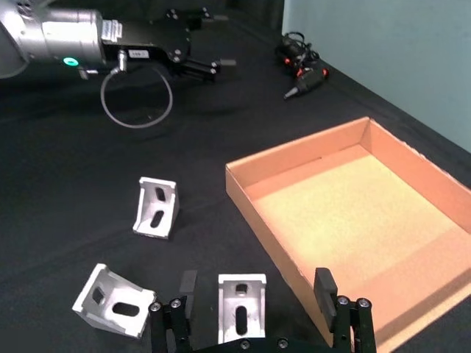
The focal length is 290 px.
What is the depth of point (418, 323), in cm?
19.1
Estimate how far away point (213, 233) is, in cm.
28.4
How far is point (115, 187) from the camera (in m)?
0.323
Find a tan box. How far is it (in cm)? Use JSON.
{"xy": [342, 198], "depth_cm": 31.9}
